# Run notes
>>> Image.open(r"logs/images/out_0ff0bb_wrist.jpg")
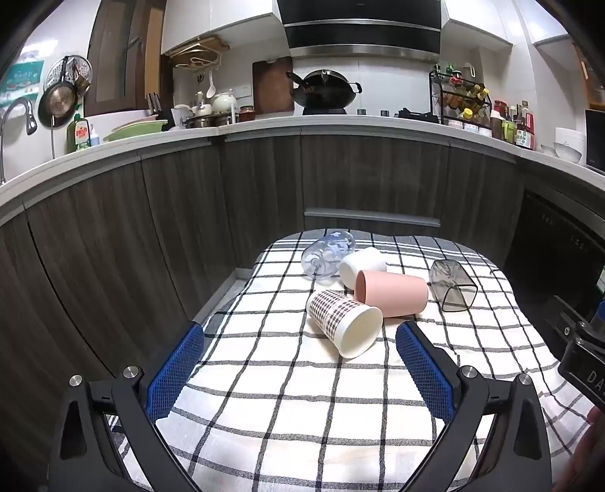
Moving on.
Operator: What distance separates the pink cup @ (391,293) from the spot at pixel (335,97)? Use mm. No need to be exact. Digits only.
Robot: 973
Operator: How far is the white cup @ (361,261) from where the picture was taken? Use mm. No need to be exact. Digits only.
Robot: 374
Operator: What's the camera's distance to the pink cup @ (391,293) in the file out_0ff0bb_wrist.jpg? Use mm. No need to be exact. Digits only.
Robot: 296
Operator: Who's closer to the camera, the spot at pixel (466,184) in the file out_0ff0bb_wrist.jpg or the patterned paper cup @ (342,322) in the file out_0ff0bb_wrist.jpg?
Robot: patterned paper cup @ (342,322) in the file out_0ff0bb_wrist.jpg
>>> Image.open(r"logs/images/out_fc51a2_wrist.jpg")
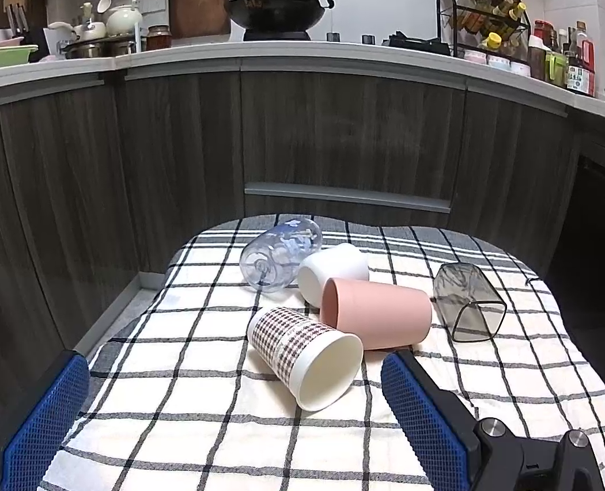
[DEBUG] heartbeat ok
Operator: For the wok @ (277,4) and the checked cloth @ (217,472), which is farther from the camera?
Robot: wok
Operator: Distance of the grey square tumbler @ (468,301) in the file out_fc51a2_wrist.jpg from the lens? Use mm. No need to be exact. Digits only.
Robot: 350
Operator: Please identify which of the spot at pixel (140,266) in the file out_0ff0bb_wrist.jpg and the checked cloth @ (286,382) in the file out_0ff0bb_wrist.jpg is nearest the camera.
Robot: checked cloth @ (286,382) in the file out_0ff0bb_wrist.jpg
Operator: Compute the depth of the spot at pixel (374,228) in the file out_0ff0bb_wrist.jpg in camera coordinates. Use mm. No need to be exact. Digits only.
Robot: 923
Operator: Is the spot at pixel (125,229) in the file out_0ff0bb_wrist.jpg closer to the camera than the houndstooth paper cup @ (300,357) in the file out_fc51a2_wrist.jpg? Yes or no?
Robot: No
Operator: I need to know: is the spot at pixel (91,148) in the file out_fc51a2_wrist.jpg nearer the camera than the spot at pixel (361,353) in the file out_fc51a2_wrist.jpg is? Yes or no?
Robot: No
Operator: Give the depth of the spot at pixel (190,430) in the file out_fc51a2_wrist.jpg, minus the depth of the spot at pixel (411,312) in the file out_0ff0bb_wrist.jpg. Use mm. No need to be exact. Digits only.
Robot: -61
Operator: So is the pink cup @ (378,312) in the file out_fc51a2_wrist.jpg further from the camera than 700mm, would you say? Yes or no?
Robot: No
